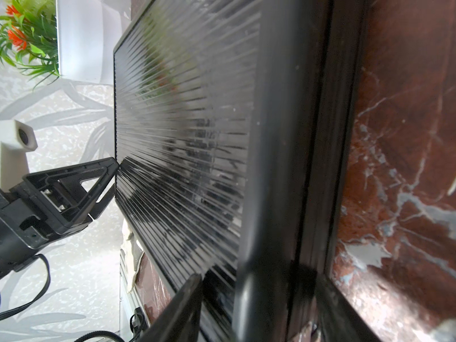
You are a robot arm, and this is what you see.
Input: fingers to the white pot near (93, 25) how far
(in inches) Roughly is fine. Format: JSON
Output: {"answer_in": 15}
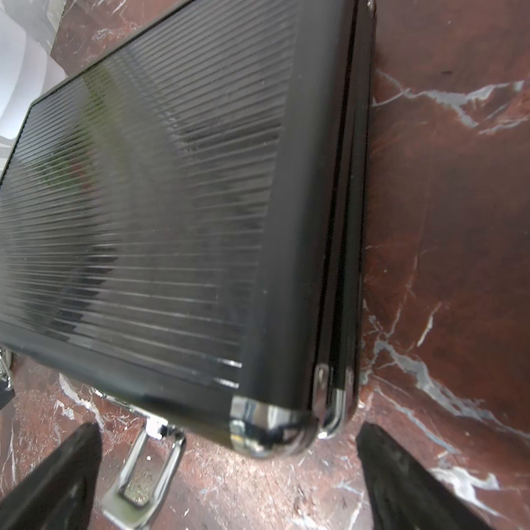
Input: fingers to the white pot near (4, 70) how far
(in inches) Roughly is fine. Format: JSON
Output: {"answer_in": 15}
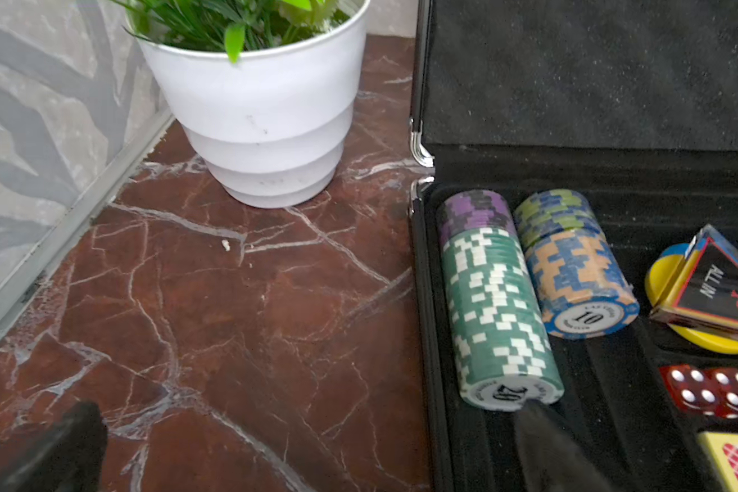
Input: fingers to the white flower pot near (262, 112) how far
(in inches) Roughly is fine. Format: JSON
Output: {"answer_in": 5}
